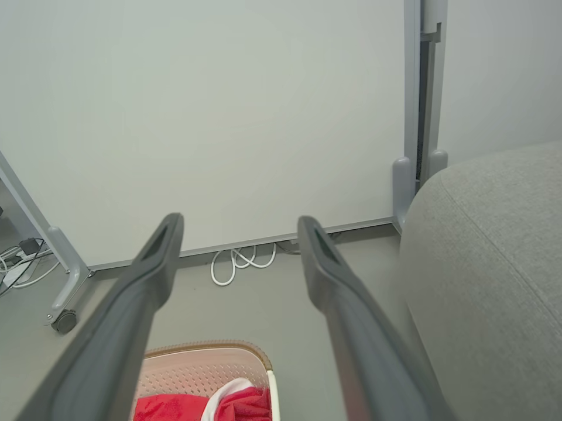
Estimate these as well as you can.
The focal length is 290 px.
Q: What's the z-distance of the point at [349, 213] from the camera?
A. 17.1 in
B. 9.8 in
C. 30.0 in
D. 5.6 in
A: C
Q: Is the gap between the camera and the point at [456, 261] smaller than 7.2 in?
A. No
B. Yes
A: A
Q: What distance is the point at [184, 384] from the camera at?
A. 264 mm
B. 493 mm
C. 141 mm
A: B
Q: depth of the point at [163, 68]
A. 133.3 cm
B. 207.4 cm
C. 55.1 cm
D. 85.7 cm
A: C
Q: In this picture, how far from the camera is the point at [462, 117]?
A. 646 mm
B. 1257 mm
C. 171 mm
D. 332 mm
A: A
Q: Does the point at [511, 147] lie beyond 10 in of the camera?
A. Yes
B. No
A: A
